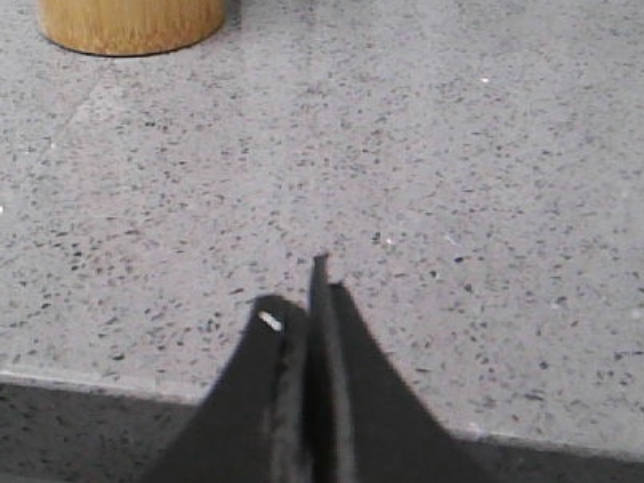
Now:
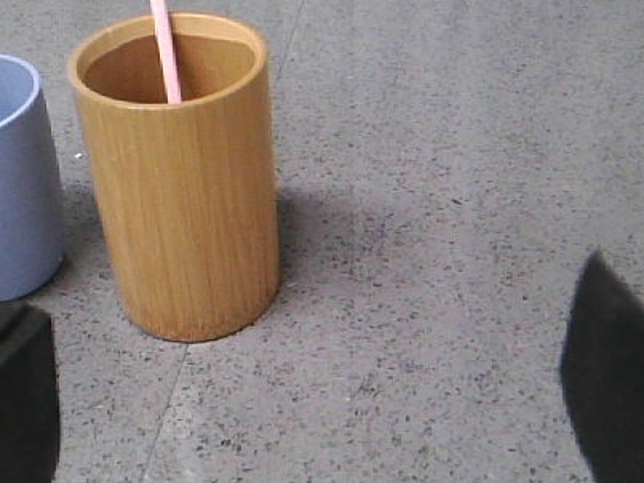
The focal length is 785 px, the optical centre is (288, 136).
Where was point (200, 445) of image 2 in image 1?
[120, 125]
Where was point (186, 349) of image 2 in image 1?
[111, 61]
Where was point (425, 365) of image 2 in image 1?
[382, 77]
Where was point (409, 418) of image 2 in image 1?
[362, 111]
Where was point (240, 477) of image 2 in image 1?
[165, 148]
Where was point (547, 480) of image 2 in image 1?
[516, 154]
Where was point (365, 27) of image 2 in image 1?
out of view
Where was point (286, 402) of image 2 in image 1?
[223, 98]
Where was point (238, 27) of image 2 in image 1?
out of view
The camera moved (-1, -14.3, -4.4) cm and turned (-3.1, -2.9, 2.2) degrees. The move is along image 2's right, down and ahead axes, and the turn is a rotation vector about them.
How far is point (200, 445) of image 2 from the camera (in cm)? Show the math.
Same point in image 1: (120, 125)
Lens distortion: small
Without the rotation = (120, 125) rotated by (3.1, 2.9, -2.2) degrees = (160, 88)
Parallax in y = 88 - 445 = -357 px
Pixels from centre = 88 - 136 = -48 px
Depth = (focal length × move down - pixels from centre × move ahead) / parallax = (785 × (-14.3) - (-48) × (-4.4)) / (-357) = (-11225.5 - 211.2) / (-357) = -11436.7 / (-357) = 32.0 cm
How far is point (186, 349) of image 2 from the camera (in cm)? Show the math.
Same point in image 1: (111, 61)
Lens distortion: small
Without the rotation = (111, 61) rotated by (3.1, 2.9, -2.2) degrees = (148, 25)
Parallax in y = 25 - 349 = -324 px
Pixels from centre = 25 - 136 = -111 px
Depth = (focal length × move down - pixels from centre × move ahead) / parallax = (785 × (-14.3) - (-111) × (-4.4)) / (-324) = (-11225.5 - 488.4) / (-324) = -11713.9 / (-324) = 36.2 cm
